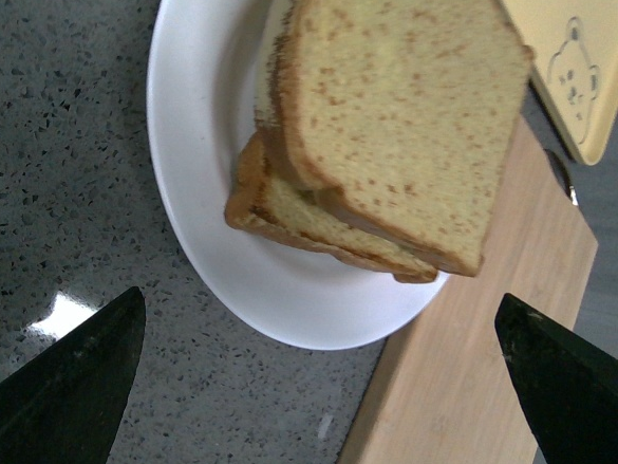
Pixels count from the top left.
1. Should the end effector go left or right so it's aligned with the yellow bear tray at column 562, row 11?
right
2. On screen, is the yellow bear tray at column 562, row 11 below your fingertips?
no
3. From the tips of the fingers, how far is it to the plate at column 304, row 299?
79 millimeters
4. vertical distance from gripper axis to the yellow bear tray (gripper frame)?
50 millimeters up
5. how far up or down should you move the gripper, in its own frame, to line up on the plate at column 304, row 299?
49 millimeters down
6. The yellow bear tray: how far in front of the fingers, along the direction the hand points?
323 millimeters
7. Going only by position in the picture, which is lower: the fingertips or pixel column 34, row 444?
pixel column 34, row 444
